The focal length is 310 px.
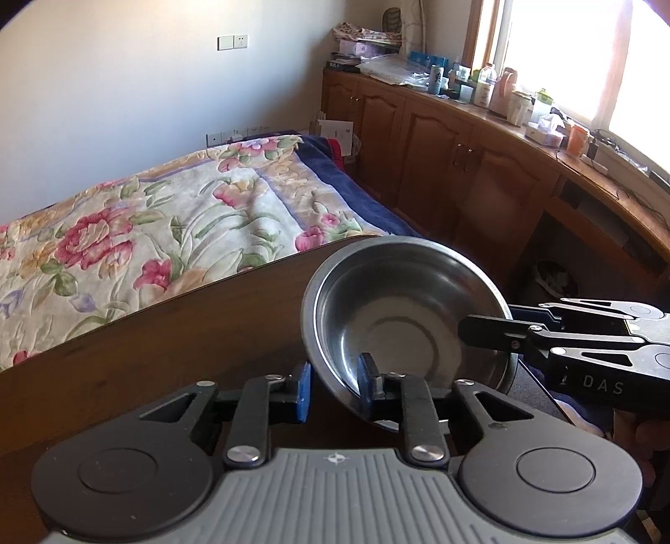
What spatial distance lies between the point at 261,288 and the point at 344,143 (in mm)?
1666

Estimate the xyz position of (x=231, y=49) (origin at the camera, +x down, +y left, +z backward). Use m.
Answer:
(-1.341, 0.602, -1.271)

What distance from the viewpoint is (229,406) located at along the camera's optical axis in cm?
9.1

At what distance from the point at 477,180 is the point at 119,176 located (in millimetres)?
1879

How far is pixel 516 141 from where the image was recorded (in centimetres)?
87.2

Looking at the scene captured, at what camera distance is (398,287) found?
0.696 feet

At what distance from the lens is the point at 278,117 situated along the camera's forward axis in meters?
1.730

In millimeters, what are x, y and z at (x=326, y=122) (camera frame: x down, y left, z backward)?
(-978, 76, -1631)

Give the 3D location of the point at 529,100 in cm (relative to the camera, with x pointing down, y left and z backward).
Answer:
(-78.1, -78.2, -92.7)

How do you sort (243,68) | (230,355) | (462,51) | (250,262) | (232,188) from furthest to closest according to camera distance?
(243,68) > (462,51) > (232,188) > (250,262) > (230,355)

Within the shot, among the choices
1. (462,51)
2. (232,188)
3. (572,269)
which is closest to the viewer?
(232,188)

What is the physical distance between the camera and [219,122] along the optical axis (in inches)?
61.34

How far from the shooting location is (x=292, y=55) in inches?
57.72

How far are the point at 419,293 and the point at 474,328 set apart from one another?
0.052 meters

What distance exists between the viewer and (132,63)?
1018 mm

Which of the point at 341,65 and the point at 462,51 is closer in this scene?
the point at 462,51

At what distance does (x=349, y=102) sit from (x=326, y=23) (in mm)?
601

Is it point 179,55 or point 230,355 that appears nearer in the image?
point 230,355

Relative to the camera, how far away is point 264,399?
86 mm

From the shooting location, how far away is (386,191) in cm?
158.8

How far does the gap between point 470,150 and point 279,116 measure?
4.084 ft

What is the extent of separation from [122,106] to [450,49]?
1.803 m

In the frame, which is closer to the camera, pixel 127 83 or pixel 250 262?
pixel 250 262
